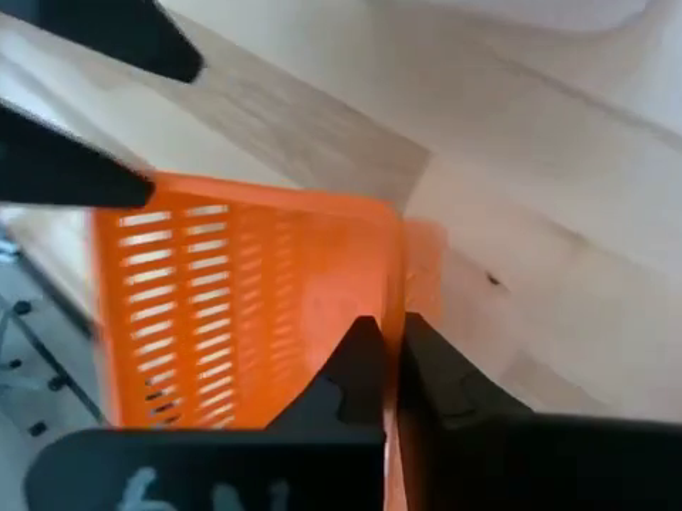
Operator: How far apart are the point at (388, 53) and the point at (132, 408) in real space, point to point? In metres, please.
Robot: 0.172 metres.
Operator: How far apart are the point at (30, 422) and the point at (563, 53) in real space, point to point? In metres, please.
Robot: 2.708 metres.
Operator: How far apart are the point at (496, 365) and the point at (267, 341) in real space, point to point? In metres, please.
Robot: 0.098 metres.
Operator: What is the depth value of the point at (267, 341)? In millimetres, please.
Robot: 189 millimetres.
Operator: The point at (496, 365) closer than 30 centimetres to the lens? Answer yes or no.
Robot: Yes.
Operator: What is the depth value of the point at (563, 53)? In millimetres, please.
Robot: 164 millimetres.
